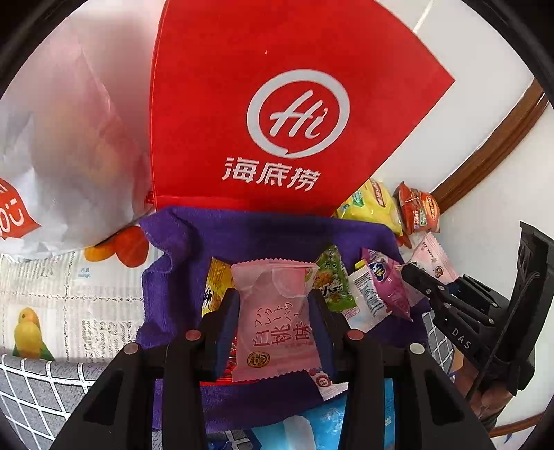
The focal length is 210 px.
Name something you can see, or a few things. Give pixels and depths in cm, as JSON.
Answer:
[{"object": "purple cloth", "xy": [242, 228], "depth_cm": 23.6}, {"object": "pink packet", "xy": [274, 322], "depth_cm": 10.8}, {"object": "red bag", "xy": [242, 104], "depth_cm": 12.5}]

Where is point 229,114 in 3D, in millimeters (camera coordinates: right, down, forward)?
(-31, -90, 130)

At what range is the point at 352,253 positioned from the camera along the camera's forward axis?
294mm

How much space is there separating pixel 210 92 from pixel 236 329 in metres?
0.145

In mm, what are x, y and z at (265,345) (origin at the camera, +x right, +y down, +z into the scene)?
(-4, 55, 102)

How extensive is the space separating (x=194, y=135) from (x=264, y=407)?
22.6 centimetres

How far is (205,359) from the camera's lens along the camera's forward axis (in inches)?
2.57

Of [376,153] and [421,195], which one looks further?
[421,195]

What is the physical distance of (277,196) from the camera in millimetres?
223

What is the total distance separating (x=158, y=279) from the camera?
0.157 meters

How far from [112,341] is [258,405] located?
145 mm

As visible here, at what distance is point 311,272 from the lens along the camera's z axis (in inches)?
4.90

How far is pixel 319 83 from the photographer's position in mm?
117

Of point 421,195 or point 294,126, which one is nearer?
point 294,126

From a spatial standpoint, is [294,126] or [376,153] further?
[376,153]

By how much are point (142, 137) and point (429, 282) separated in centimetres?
33.4

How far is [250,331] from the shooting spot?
0.105m

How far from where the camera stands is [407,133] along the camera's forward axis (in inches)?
6.32
